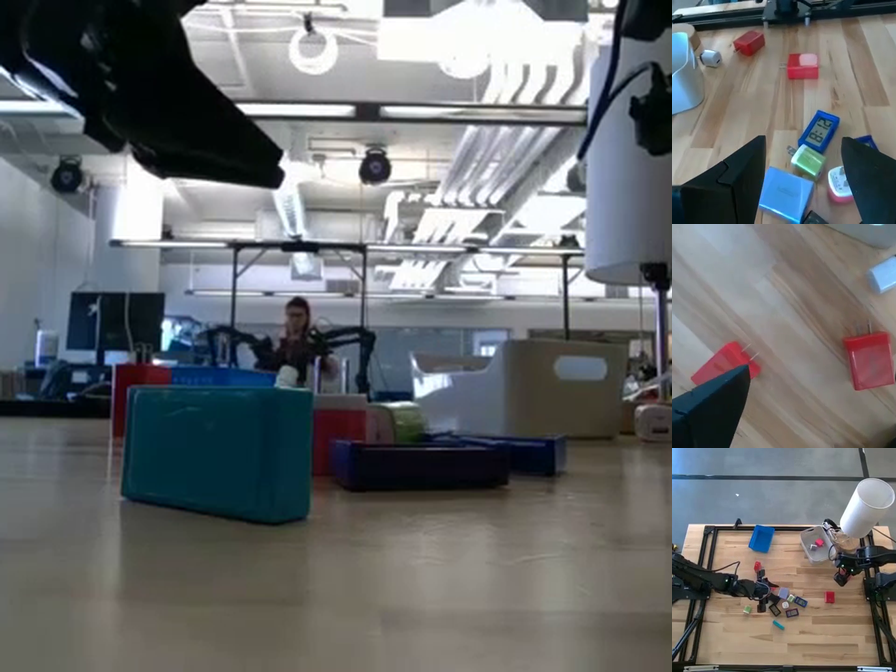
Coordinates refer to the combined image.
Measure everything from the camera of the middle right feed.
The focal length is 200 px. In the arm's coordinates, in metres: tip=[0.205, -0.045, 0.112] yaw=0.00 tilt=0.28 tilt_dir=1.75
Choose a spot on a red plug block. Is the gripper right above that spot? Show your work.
Red plug block: pixel (870, 360)
Going straight down, the gripper lands at: (822, 344)
Error right in the picture ≈ 0.049 m
Error up in the picture ≈ -0.013 m
Picture right, in the arm's axes = (cos(yaw), sin(yaw)) = (cos(0.00), sin(0.00)) = (1.000, 0.000)
Picture up, in the arm's axes = (-sin(yaw), cos(yaw)) = (0.000, 1.000)
Move = error right × picture right + error up × picture up = 0.049 × (1.000, 0.000) + (-0.013) × (0.000, 1.000) = (0.049, -0.013) m
Goal = tip + move = (0.205, -0.045) + (0.049, -0.013) = (0.254, -0.058) m
Distance to move = √(0.049² + (-0.013)²) = 0.051 m
Lined up (within 0.02 m)? 0.051 ≥ 0.02, so no
